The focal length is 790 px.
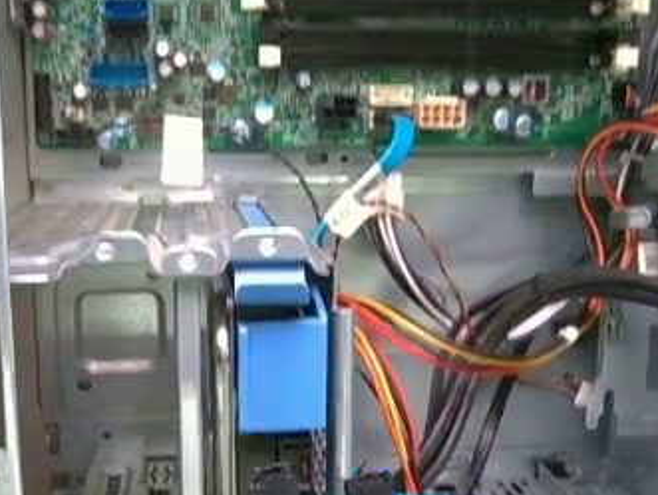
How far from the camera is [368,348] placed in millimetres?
290

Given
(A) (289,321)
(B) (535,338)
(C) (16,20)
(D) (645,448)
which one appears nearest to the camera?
(A) (289,321)

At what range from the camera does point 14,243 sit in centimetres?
19.8

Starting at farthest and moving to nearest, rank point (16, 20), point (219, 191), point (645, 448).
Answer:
point (645, 448)
point (219, 191)
point (16, 20)

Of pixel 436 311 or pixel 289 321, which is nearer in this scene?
pixel 289 321

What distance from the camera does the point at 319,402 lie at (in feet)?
0.614

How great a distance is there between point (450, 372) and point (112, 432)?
0.148 m

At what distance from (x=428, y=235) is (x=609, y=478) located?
0.141m

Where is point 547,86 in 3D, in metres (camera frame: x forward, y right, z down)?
(0.328, 0.089, -0.066)

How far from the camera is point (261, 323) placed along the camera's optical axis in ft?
0.593

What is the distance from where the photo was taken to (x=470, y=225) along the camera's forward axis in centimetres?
35.0

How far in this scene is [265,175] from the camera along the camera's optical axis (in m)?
0.322

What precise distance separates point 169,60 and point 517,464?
0.240 meters

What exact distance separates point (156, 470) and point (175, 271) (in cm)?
18.1

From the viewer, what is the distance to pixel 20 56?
28.8 centimetres

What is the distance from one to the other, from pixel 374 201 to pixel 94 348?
135mm

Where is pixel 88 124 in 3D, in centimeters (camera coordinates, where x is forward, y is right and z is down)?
(30.1, -9.5, -4.8)

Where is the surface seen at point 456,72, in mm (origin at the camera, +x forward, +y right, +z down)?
(322, 51, -71)

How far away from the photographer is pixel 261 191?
12.75 inches

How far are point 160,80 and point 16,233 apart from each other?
0.345 feet

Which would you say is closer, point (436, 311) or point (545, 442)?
point (436, 311)

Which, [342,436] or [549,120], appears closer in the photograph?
[342,436]

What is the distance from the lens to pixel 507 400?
1.214 feet
